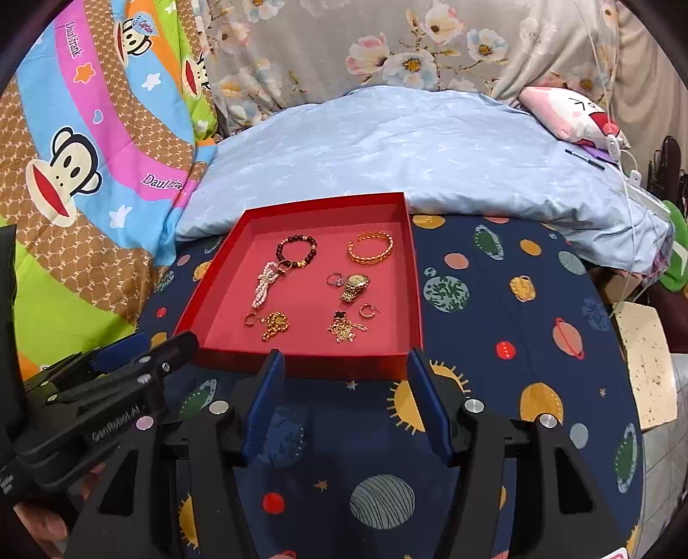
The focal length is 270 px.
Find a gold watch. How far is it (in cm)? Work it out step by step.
Pixel: (357, 282)
Opposite edges: (341, 299), (363, 274)
Size in pixels = √((363 - 341)² + (299 - 274)²) = 33 px
Real size ≈ 3.7 cm
Distance from the camera = focal length · real size / size in pixels = 270 · 3.7 / 33 = 30.3 cm
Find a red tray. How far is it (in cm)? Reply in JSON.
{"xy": [218, 305], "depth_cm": 31.2}
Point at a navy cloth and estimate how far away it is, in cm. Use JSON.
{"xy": [347, 478], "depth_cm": 17.0}
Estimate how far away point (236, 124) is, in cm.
94.2
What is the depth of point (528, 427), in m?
0.061
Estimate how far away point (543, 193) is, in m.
0.334
